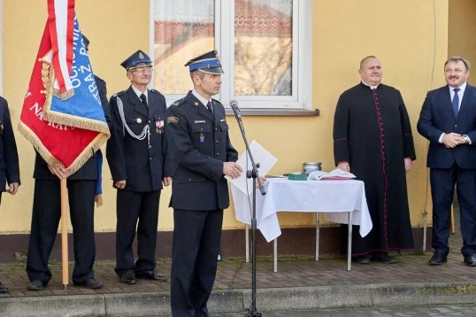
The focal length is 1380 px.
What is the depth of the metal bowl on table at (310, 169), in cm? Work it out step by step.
Edges: (302, 168), (321, 168)
Real span ≈ 20.0 cm
Apparent span = 321 - 302 = 19 px
Distance from the camera = focal length · real span / apparent span = 1380 · 20.0 / 19 = 1452.6 cm
